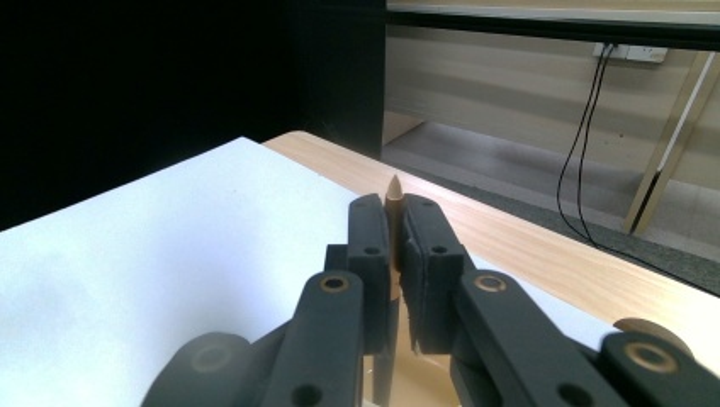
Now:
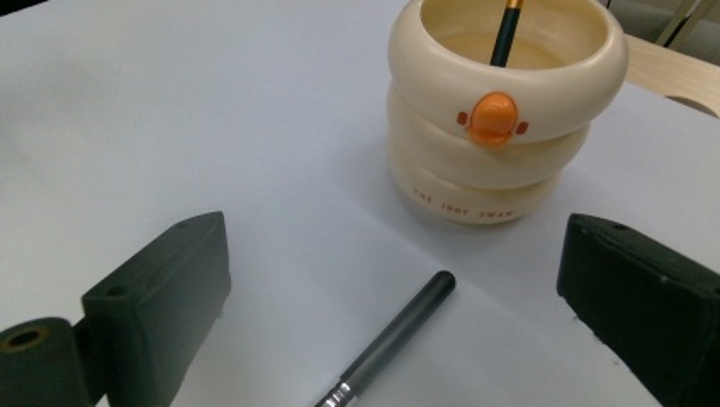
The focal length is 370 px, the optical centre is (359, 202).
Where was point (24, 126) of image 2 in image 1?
out of view
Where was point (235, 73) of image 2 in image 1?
[191, 300]
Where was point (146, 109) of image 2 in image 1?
[92, 346]
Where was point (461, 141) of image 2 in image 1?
out of view
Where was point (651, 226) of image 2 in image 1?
out of view
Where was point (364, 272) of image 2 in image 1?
out of view
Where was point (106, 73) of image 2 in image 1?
[67, 300]
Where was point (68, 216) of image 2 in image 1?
out of view
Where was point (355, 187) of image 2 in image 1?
out of view
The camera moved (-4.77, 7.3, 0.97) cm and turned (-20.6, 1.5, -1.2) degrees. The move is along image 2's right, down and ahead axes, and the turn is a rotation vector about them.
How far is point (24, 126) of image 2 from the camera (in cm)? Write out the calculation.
In image 1: out of view, so can't triangulate
Depth by eye ≈ 27.6 cm
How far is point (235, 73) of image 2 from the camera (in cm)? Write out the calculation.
In image 1: (191, 300)
Lens distortion: small
Corrected for the turn = (191, 300) rotated by (20.6, -1.5, 1.2) degrees = (183, 161)
Disparity in y = 161 − 73 = 88 px
Pixels from centre = 161 − 202 = -41 px
Depth = (focal length × move down − pixels from centre × move ahead) / disparity = (370 × 7.3 − (-41) × 0.97) / 88 = (2701 − (-39.77)) / 88 = 2740.77 / 88 = 31.1 cm
